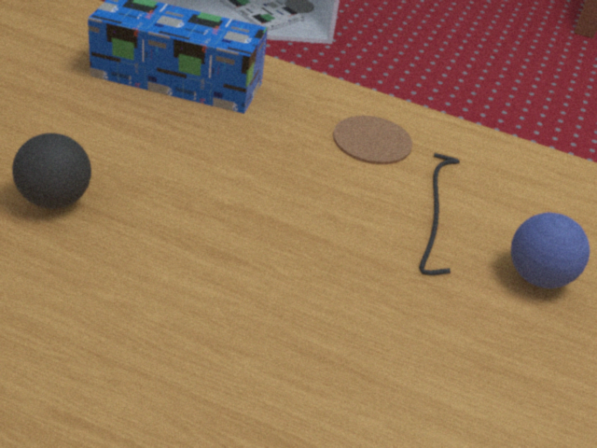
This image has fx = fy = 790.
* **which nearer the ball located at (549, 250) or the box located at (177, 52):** ball
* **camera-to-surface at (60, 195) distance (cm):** 67.7
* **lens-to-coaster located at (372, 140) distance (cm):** 85.0
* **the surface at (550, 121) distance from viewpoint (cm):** 229.0
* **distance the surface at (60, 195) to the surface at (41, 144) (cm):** 4.6
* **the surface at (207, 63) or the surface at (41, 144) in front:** surface at (41, 144)
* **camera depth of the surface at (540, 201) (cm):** 81.2
